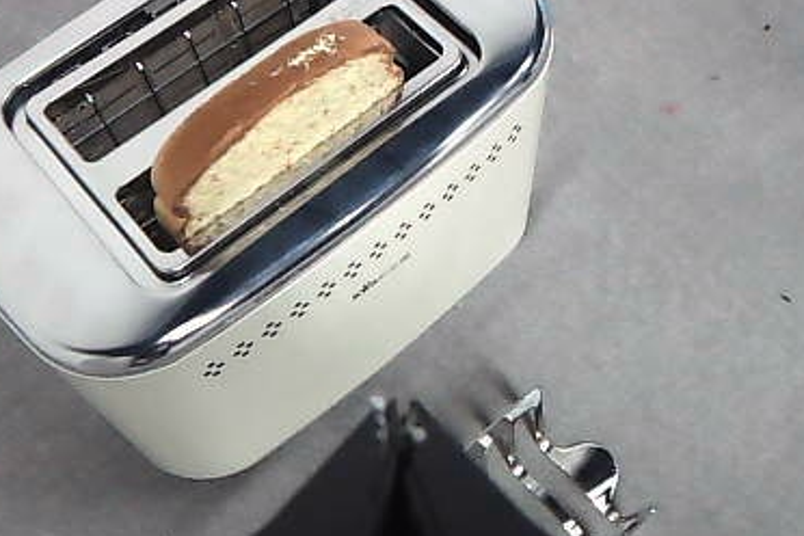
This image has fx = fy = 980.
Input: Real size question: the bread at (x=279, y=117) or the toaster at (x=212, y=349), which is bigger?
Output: The toaster.
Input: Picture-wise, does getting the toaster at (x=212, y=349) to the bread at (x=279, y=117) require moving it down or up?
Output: Up.
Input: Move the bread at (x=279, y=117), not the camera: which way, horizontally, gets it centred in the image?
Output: Right.
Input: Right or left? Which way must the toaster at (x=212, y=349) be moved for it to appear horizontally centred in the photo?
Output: Right.
